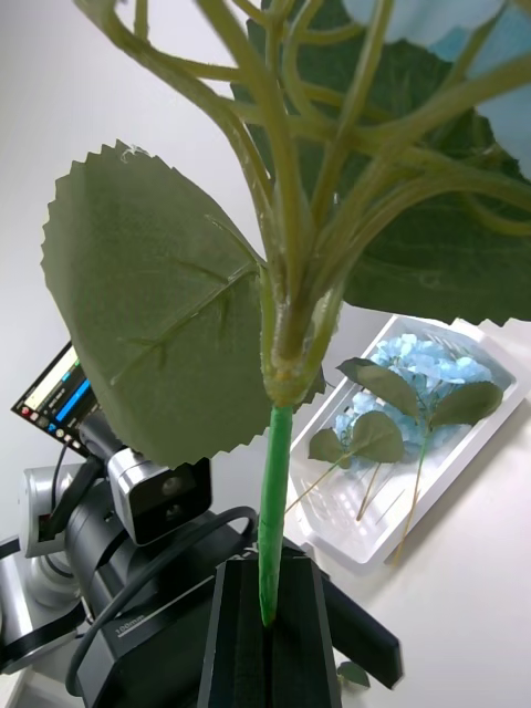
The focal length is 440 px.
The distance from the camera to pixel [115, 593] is 8.7 in.
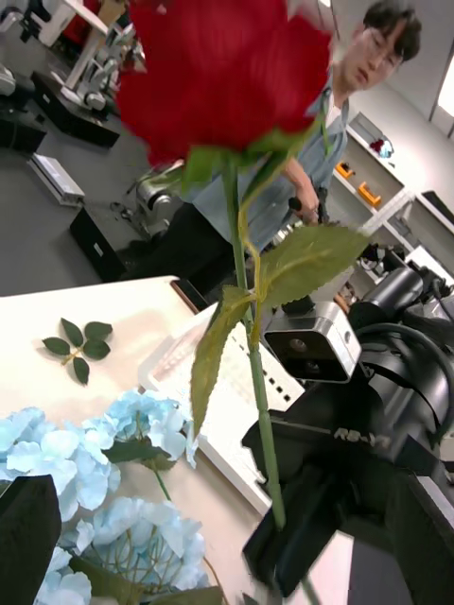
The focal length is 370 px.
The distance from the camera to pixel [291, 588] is 7.5 in.
